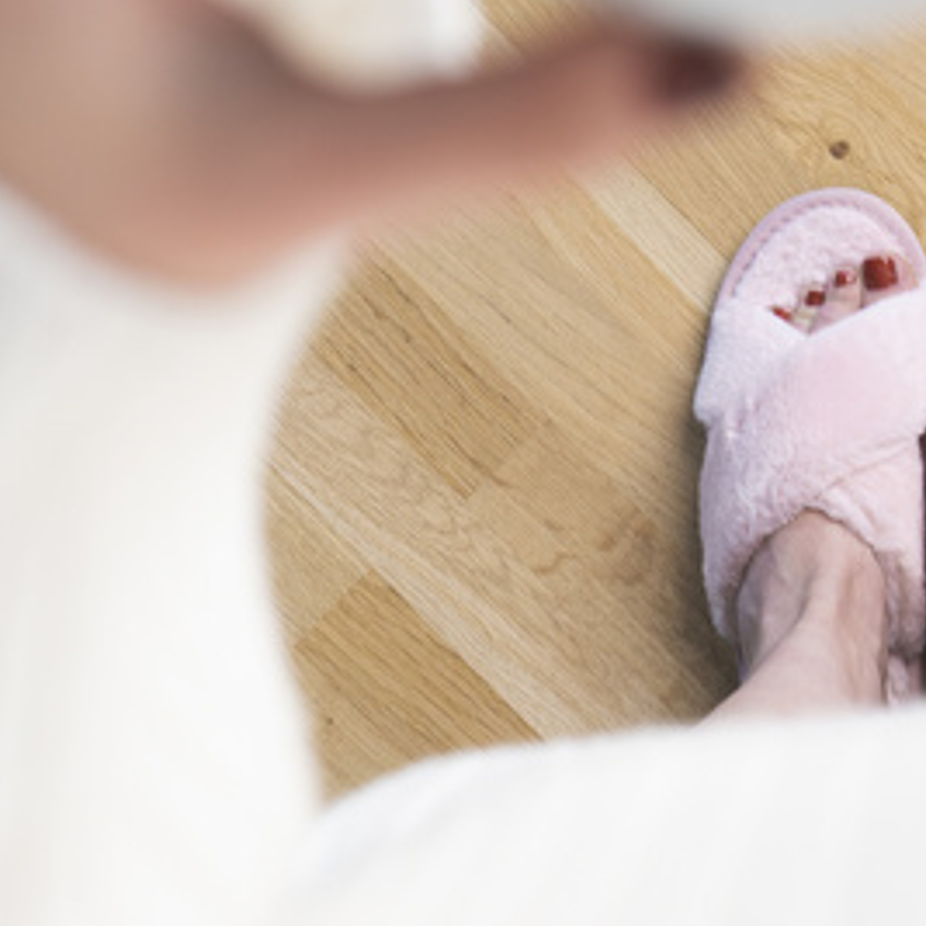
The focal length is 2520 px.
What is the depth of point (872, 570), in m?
1.088
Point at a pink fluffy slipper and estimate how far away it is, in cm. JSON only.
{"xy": [823, 407], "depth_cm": 108.4}
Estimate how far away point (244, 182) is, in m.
0.610
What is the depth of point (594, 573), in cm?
108.5
